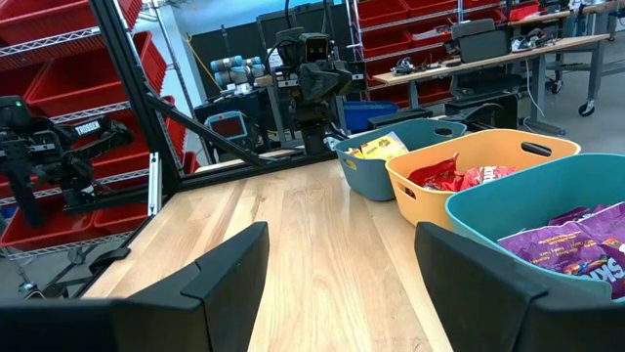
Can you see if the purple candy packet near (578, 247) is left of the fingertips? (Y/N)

N.

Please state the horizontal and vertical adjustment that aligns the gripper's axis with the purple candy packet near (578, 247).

195 mm right, 82 mm down.

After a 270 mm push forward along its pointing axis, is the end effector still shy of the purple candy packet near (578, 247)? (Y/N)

N.

